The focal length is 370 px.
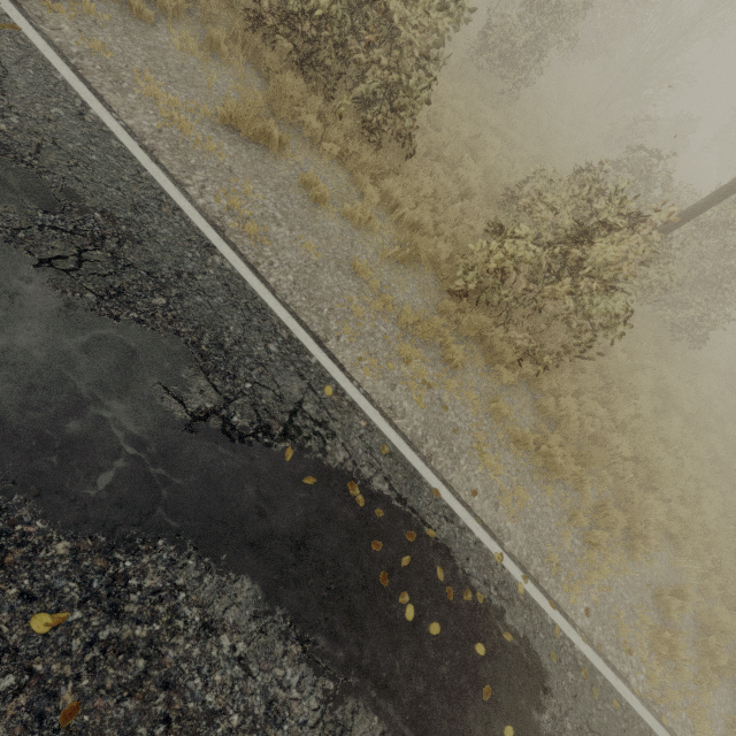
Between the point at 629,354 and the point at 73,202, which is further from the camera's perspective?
the point at 629,354

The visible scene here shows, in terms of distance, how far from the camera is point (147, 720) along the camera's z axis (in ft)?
9.32

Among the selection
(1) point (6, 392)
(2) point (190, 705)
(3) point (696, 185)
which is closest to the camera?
(2) point (190, 705)

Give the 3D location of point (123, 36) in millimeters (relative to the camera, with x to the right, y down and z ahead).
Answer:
(-3901, -5297, 5875)

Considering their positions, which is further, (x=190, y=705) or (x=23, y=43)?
(x=23, y=43)

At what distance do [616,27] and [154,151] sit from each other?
24041 millimetres

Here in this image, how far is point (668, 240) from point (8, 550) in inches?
496

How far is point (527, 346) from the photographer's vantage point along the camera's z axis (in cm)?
749

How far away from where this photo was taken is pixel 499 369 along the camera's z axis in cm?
684

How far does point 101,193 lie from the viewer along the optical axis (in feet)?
14.5

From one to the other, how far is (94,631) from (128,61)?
7.56 meters

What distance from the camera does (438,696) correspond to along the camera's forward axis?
4.00m

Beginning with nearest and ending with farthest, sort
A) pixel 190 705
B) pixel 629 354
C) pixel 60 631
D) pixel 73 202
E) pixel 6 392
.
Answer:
pixel 60 631
pixel 190 705
pixel 6 392
pixel 73 202
pixel 629 354

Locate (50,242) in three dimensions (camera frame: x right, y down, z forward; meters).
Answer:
(-3.37, -1.33, 3.90)

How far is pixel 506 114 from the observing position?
1343 centimetres

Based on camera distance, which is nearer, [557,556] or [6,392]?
[6,392]

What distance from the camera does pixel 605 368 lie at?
30.0 feet

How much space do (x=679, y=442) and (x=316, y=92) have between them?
39.9ft

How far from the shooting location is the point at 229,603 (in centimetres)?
340

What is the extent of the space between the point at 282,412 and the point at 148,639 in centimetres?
234

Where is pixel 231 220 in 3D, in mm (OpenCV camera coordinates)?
(-2018, -2188, 5449)

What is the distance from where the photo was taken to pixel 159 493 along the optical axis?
3467 millimetres
